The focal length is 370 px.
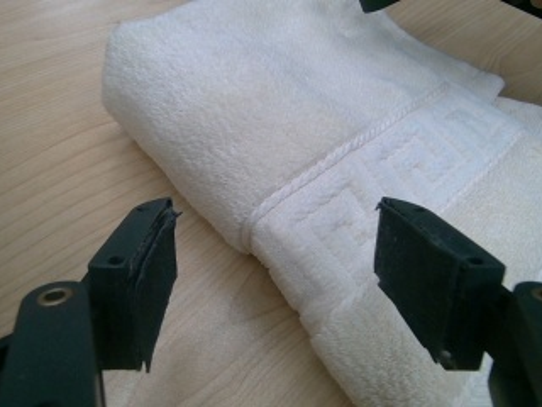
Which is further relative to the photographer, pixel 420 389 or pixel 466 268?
pixel 420 389

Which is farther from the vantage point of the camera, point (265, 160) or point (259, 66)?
point (259, 66)

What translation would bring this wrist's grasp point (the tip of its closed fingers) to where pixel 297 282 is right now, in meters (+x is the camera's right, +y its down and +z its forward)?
(0.009, 0.021, 0.016)

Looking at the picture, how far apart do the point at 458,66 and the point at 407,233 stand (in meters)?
0.168

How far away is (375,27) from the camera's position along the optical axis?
21.3 cm

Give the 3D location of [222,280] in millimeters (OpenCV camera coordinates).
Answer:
(-21, 33, 158)

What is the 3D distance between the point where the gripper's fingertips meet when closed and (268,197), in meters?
0.020

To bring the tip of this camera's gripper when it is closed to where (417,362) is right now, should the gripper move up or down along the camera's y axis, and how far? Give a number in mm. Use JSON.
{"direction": "down", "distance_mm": 39}

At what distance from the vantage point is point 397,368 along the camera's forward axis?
11.2 cm

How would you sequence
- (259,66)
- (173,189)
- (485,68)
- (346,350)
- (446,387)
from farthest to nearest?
(485,68) > (173,189) > (259,66) > (346,350) > (446,387)

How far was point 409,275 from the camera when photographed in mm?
87

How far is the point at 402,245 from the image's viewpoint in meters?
0.090

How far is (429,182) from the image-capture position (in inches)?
6.18

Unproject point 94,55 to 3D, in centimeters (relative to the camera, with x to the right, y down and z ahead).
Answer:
(-11.6, -9.8, 23.0)

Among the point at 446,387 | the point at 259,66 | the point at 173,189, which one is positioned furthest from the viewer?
the point at 173,189

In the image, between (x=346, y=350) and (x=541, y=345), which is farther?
(x=346, y=350)

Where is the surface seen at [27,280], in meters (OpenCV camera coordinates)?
(-0.101, 0.032, 0.143)

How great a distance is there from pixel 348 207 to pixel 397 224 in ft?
0.161

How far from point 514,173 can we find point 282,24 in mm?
131

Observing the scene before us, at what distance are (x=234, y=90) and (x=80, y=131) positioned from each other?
0.101 meters

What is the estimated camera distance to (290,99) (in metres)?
0.153

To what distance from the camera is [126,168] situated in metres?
0.183

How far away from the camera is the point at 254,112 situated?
14.4cm

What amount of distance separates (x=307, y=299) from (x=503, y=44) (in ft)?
0.980

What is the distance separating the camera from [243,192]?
13.2 centimetres

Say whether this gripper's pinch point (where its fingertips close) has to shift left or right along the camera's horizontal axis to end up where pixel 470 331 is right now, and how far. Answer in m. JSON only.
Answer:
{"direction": "right", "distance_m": 0.038}

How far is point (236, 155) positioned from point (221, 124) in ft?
0.046
